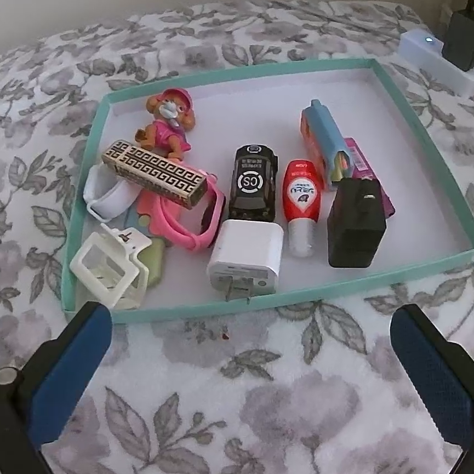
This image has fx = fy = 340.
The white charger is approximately 1.6 in in width.
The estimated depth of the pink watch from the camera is 8.7 in.
